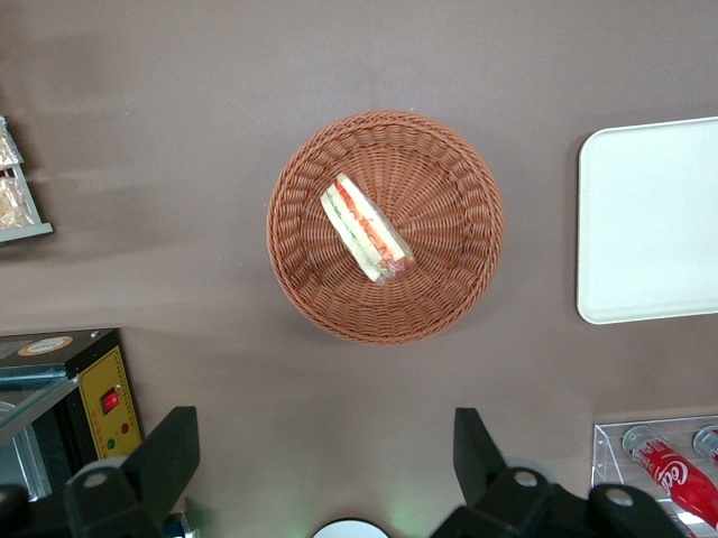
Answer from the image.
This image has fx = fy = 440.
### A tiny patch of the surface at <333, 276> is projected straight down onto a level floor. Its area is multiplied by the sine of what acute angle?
About 88°

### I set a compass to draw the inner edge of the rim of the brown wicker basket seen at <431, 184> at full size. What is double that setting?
About 11 in

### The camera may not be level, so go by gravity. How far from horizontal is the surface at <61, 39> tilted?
About 0°

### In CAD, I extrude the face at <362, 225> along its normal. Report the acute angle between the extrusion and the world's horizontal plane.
About 48°

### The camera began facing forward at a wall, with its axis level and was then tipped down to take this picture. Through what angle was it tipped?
About 76°

